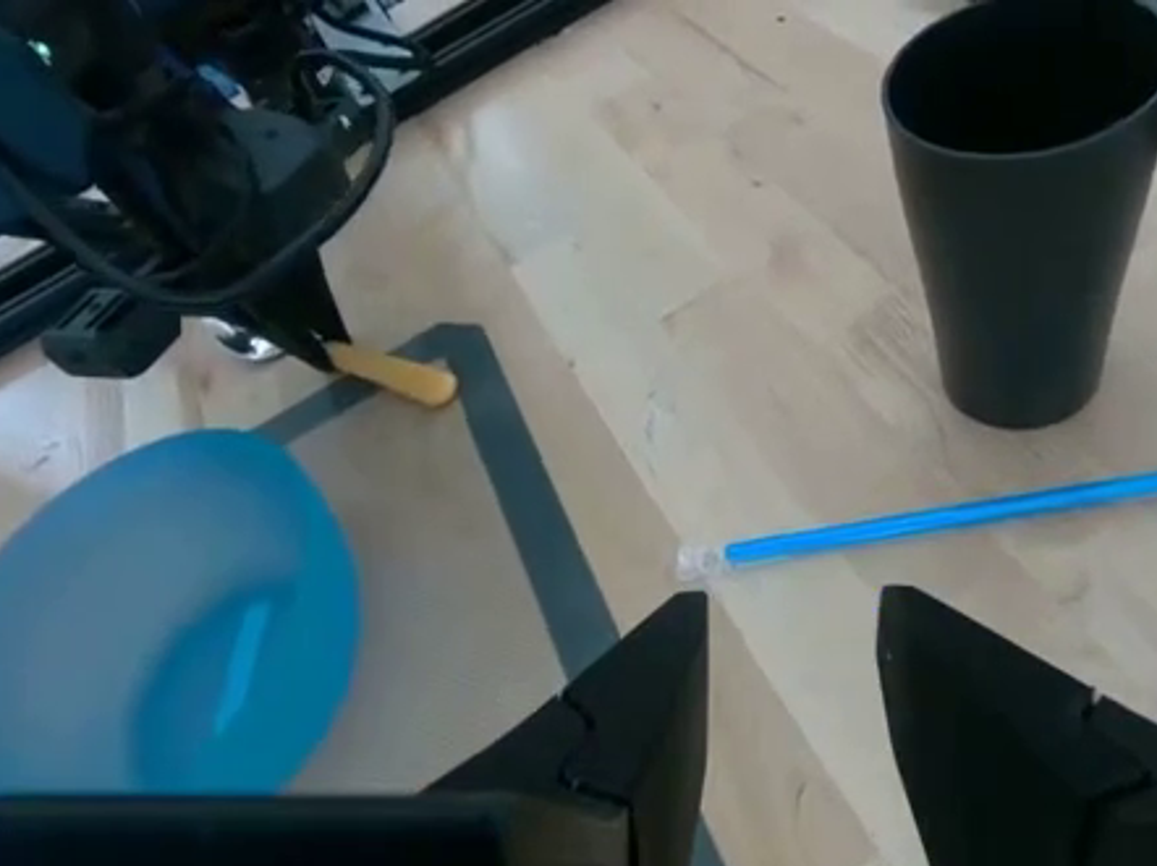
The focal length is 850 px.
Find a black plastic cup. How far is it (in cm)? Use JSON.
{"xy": [1027, 87], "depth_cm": 26.5}
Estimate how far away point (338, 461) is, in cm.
41.4
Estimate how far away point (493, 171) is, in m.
0.521
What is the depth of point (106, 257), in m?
0.330
